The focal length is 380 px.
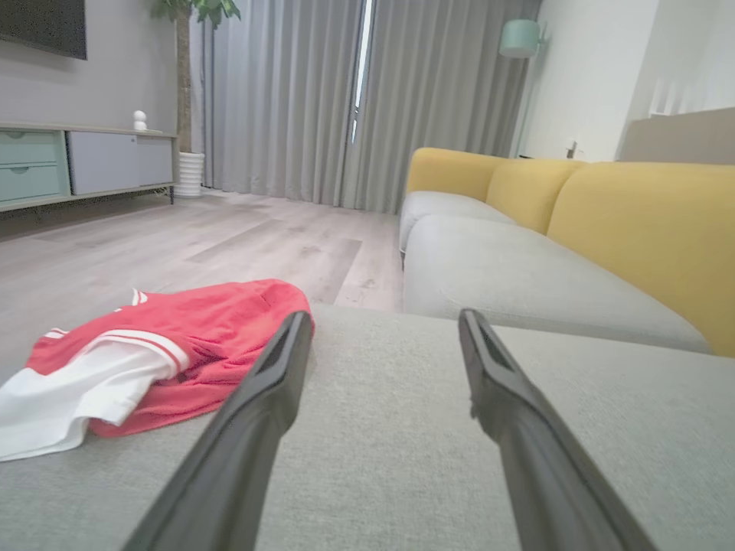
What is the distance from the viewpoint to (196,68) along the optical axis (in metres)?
3.520

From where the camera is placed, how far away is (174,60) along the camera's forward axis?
3.138m

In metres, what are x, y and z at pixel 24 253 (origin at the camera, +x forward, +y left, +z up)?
(1.556, 1.420, 0.091)

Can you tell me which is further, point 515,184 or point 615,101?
point 515,184

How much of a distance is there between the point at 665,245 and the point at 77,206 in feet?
10.048

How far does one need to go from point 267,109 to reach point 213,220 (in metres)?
1.653

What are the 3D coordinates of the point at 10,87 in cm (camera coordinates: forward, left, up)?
(190.4, 181.0, 95.6)

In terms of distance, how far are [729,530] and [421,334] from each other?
11.71 inches

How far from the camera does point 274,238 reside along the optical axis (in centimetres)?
230.6

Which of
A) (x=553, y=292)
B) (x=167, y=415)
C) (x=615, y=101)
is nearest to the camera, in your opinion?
(x=167, y=415)

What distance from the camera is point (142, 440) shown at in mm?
247

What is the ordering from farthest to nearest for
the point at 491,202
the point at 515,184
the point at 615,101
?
the point at 491,202 → the point at 515,184 → the point at 615,101

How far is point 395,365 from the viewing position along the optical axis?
1.185 ft

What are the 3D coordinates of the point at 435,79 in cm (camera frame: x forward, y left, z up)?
(345.6, -62.3, 179.5)

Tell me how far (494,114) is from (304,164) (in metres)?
1.871

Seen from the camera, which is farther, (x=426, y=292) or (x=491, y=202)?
(x=491, y=202)

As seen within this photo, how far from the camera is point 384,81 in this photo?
3.495m

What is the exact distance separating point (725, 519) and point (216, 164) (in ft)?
13.694

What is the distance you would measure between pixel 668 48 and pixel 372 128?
2429 millimetres

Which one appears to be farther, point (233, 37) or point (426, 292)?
point (233, 37)

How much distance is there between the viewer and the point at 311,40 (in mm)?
3449

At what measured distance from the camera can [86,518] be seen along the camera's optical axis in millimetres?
197

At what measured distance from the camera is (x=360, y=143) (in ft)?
12.026
